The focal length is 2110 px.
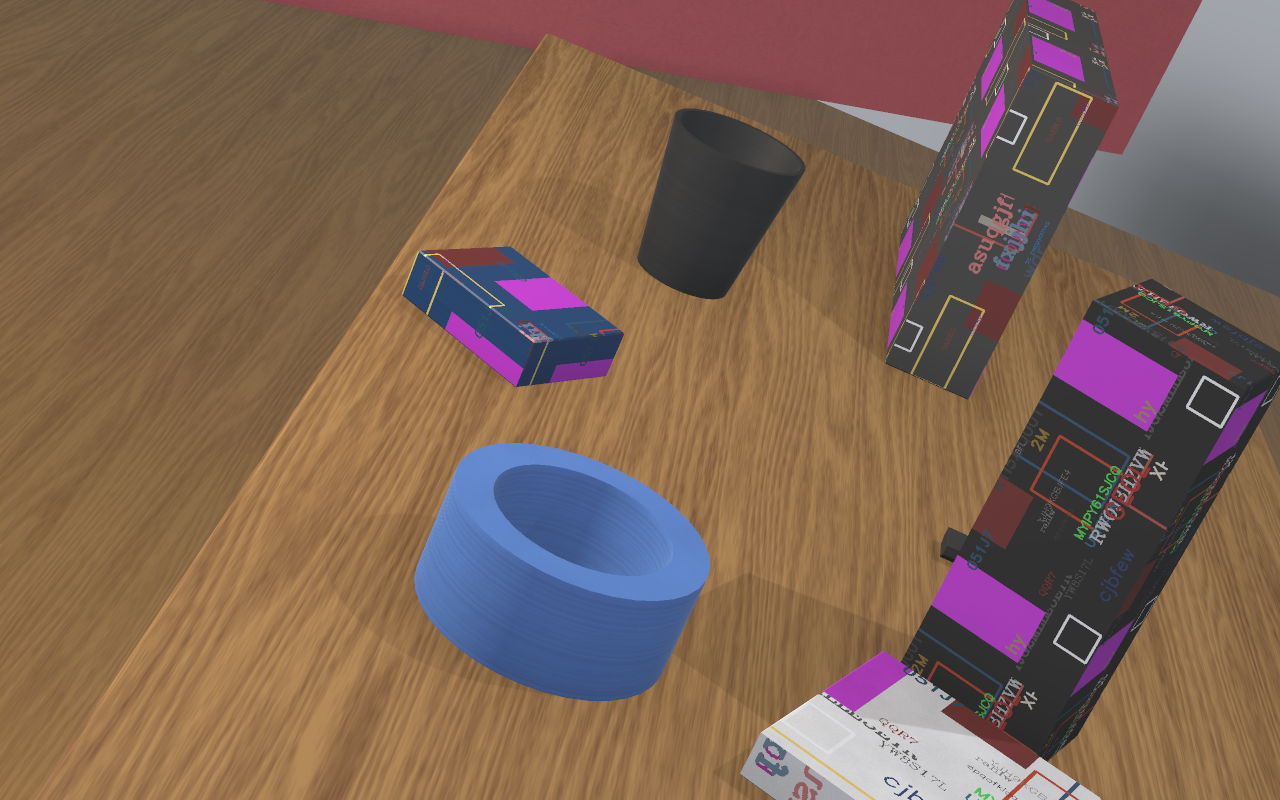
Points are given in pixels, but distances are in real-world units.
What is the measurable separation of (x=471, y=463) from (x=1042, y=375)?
0.61 meters

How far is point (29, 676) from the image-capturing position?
2.21 metres

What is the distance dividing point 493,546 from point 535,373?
253mm

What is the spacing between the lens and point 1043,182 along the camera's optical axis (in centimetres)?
120.1

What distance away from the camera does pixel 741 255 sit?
1.23 m

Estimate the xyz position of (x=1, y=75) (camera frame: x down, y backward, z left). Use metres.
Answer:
(-0.549, -3.574, 1.080)

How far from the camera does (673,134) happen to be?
3.966ft

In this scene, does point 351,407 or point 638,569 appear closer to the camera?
point 638,569

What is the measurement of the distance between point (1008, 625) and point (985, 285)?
398 millimetres

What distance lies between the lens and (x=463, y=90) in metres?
4.46

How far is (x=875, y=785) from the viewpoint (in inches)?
31.24

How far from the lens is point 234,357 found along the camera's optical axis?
3007 millimetres

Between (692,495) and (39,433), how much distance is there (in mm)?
1803

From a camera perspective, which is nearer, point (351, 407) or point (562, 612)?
point (562, 612)

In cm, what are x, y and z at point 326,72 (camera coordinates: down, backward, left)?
(-65.5, -422.5, 62.7)

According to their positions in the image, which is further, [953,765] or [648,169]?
[648,169]

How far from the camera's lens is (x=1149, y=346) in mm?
817
